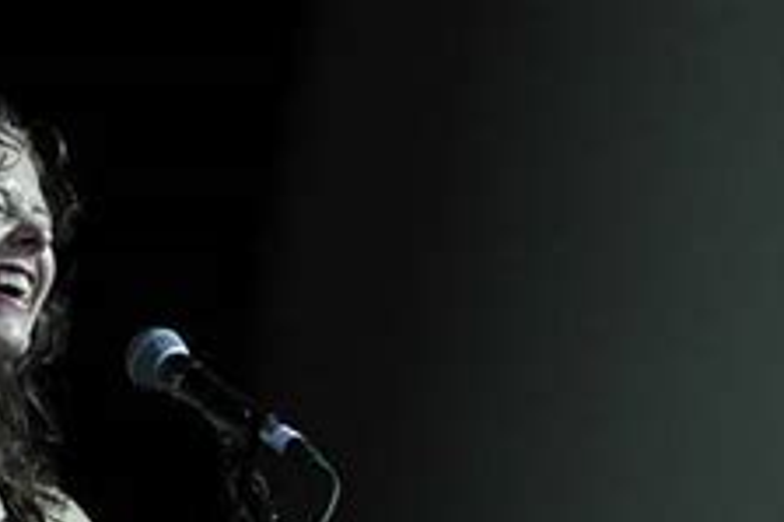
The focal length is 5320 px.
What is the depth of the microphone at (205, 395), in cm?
587.5
